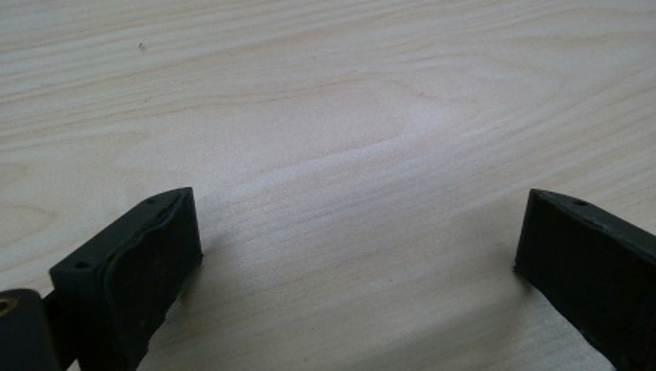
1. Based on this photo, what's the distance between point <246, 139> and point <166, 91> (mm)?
Close to 40 mm.
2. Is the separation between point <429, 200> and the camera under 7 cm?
no
